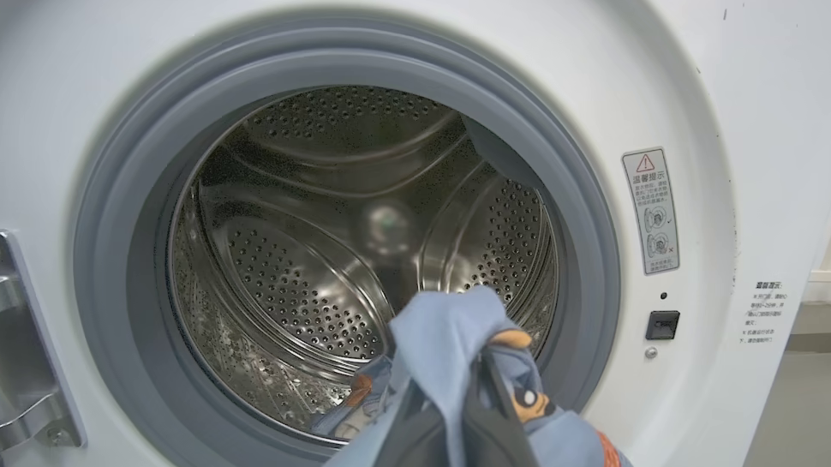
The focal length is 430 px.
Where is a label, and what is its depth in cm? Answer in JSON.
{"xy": [645, 164], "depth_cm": 26.6}
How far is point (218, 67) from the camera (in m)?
0.208
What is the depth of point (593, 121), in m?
0.252
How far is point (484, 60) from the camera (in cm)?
23.2
